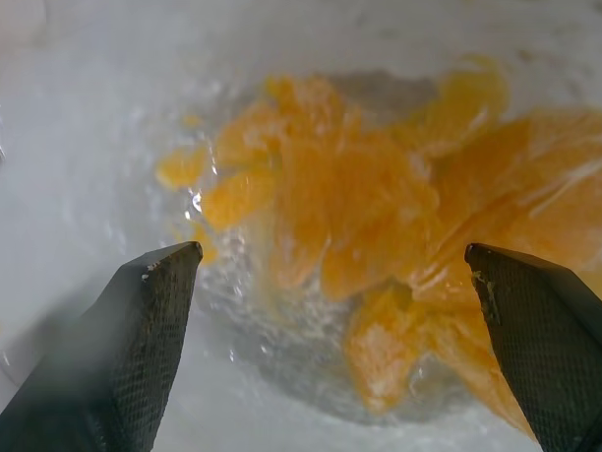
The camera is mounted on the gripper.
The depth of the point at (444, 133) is 10.3 cm.
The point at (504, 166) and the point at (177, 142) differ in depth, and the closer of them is the point at (504, 166).
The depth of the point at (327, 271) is 11.6 cm.
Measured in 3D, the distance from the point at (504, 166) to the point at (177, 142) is 10.2 cm.
